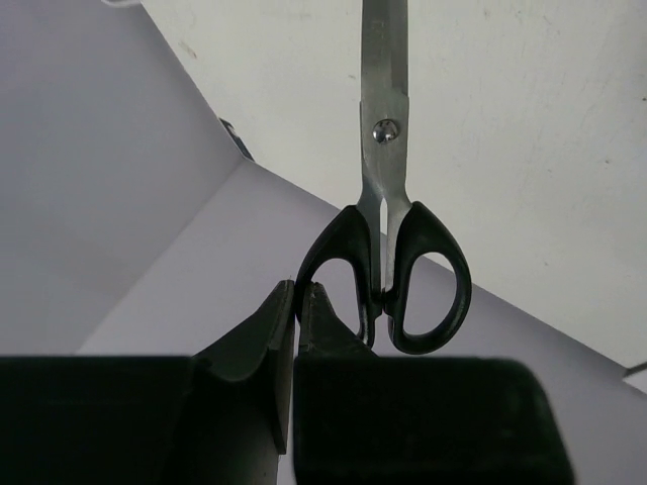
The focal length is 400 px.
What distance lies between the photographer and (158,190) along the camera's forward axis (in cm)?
71.3

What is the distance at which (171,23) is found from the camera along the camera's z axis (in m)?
0.511

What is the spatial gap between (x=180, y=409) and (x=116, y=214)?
2.349 feet

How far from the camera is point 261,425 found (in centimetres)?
6.7

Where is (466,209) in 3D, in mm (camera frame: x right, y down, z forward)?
(159, -39, 418)

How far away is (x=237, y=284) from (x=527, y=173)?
52.7 cm

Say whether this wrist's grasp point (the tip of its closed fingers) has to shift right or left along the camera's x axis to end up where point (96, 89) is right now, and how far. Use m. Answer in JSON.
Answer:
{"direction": "left", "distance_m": 0.303}

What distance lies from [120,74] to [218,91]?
0.139m

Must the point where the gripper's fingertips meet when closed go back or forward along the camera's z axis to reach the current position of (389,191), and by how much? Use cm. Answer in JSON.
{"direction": "back", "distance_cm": 2.5}

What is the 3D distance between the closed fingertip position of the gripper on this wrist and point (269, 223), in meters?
0.615

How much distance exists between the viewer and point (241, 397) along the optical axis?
50mm

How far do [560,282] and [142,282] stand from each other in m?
0.704

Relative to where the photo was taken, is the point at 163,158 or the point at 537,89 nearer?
the point at 537,89

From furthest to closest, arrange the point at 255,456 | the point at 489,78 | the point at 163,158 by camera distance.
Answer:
the point at 163,158 > the point at 489,78 > the point at 255,456

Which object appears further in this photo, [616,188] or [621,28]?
[616,188]

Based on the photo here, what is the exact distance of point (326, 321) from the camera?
10.1 centimetres

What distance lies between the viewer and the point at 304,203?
0.753 meters

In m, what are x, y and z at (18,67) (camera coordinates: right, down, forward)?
(-0.360, -0.217, 0.475)

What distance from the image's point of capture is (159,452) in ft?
0.111

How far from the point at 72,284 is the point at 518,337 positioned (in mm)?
711

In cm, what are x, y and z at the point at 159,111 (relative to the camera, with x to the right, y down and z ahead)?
(-25.5, -21.9, 64.1)

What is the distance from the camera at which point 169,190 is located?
2.403 ft

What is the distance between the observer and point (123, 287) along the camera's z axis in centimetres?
75.7

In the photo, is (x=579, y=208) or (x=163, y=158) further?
(x=163, y=158)

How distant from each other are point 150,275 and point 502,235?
644 millimetres

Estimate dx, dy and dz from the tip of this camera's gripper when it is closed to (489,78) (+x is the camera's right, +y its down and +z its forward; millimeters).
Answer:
(122, -129, 114)

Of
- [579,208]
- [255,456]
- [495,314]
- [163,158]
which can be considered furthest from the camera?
[163,158]
